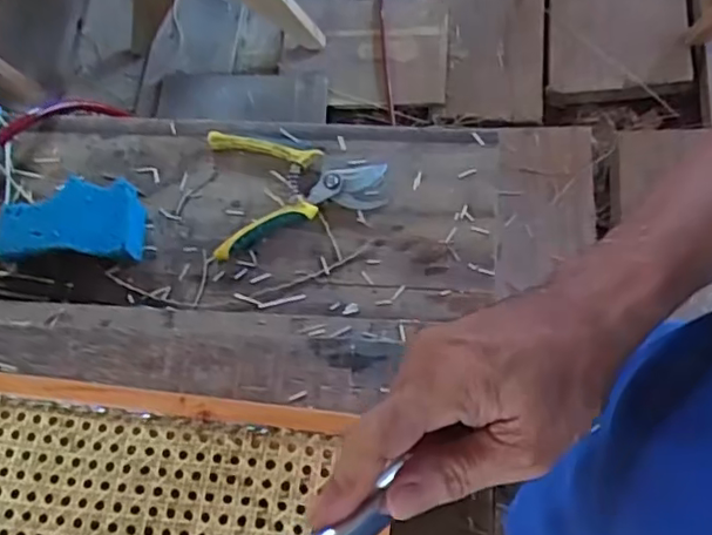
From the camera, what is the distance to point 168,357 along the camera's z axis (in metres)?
0.572

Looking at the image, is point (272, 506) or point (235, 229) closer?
point (272, 506)

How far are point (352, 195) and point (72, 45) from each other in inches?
44.78

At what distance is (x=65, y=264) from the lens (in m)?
0.669

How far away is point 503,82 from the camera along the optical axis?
62.83 inches

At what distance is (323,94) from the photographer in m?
1.530

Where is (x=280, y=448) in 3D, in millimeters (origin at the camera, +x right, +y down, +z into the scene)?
(-56, 136, 516)

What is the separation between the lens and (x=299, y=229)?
2.246 ft

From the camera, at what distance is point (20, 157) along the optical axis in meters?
0.715

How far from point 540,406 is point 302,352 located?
0.994 ft

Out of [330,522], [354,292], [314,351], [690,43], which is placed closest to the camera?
[330,522]

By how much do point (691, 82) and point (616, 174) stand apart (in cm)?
38.7

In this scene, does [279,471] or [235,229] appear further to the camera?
[235,229]

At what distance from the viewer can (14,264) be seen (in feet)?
2.194

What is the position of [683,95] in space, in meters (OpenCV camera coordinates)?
(0.799, -0.419, 1.688)

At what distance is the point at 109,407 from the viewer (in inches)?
20.79

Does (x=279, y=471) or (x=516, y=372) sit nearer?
(x=516, y=372)

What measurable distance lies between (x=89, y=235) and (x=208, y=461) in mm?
254

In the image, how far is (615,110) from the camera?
1629mm

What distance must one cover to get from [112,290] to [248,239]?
0.140 m

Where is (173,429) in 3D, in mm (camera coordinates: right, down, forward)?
(-139, 124, 523)

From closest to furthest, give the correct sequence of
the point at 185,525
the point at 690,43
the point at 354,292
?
the point at 185,525 → the point at 354,292 → the point at 690,43

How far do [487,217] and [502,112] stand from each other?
95.0 centimetres
